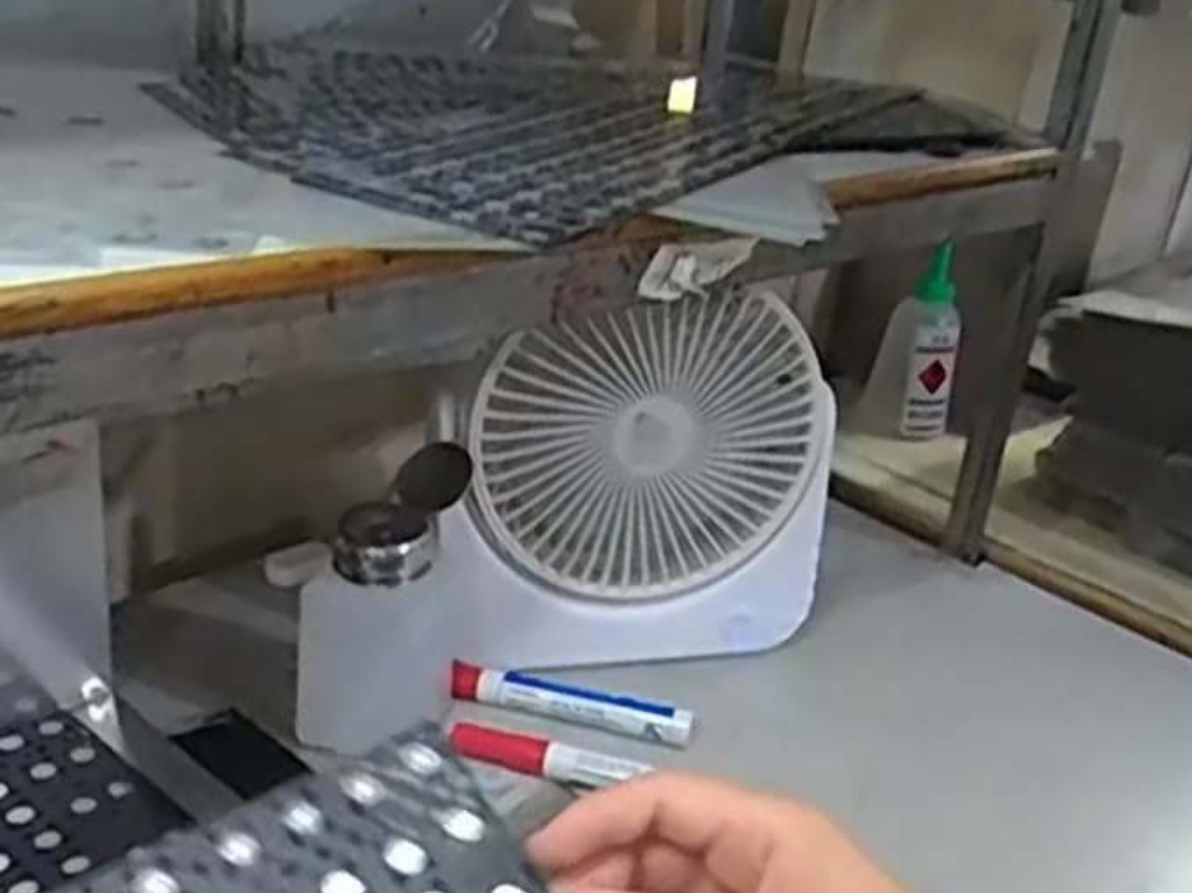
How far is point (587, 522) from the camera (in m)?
0.55
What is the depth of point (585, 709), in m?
0.58
